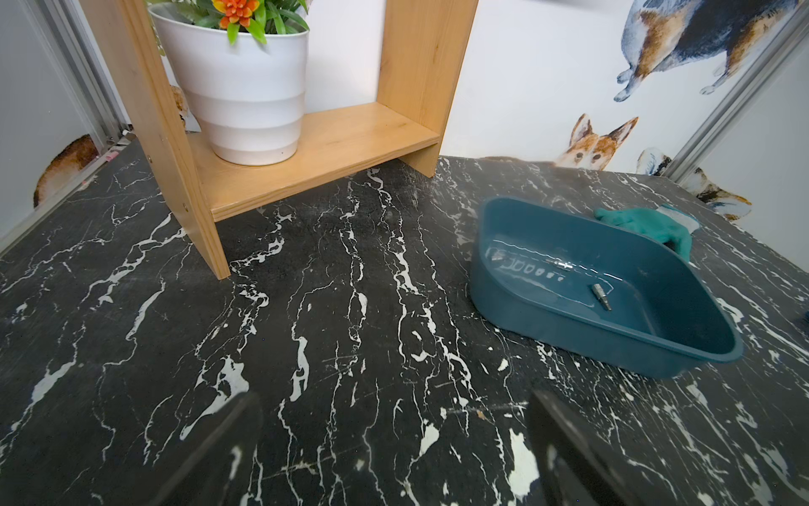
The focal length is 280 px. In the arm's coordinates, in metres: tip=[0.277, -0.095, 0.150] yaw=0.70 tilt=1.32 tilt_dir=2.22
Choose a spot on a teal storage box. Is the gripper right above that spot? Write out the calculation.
Teal storage box: at (546, 254)
Where the gripper would land: (360, 494)
Offset right in the image ~ 0.230 m
Offset up in the image ~ 0.244 m
Image right, in the arm's axes = (cos(yaw), sin(yaw)) = (cos(0.70), sin(0.70)) = (0.765, 0.644)
Image up, in the arm's axes = (-sin(yaw), cos(yaw)) = (-0.644, 0.765)
Move = offset right * image right + offset up * image up = 0.230 * (0.765, 0.644) + 0.244 * (-0.644, 0.765) = (0.019, 0.335) m
Goal = tip + move = (0.277, -0.095) + (0.019, 0.335) = (0.296, 0.240) m
Length of the move = sqrt(0.019**2 + 0.335**2) = 0.336 m
Lined up (within 0.02 m)? 0.336 >= 0.02, so no
